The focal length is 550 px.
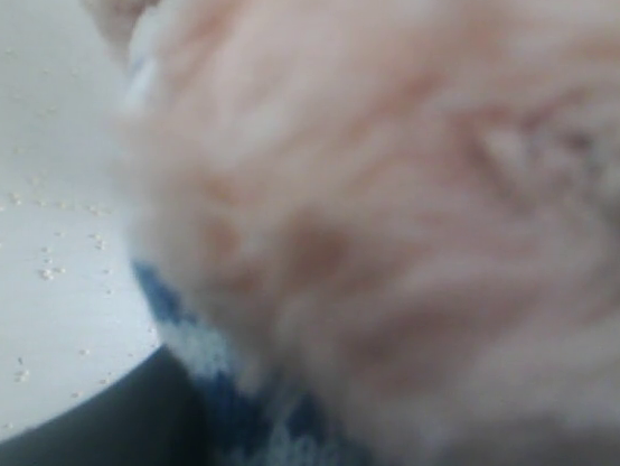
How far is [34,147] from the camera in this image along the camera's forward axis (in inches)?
7.93

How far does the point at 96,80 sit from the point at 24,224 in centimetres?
6.9

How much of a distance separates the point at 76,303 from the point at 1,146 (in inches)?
2.46

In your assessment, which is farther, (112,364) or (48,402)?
(112,364)

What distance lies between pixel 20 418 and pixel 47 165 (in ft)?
0.290

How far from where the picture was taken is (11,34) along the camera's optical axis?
198 mm

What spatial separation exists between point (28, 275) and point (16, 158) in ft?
0.136

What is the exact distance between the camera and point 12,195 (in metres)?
0.193

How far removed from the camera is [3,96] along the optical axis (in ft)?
0.634

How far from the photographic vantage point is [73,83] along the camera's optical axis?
217 mm

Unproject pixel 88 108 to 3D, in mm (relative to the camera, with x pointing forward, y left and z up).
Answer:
(222, 90, 51)

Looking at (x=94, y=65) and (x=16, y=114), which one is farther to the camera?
(x=94, y=65)

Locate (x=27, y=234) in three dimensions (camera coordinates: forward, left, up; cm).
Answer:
(19.6, 10.0, 0.0)

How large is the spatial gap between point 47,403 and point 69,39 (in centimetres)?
13.8

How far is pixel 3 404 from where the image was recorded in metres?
0.184

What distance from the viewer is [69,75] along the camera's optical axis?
21.7 cm

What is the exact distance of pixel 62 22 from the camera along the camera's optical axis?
0.216 m

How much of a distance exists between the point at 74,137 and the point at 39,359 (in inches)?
3.30

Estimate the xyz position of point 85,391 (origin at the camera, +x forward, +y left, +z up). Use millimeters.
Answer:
(209, 83, -58)

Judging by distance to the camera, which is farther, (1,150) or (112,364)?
(112,364)

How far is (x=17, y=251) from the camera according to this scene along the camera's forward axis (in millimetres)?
193
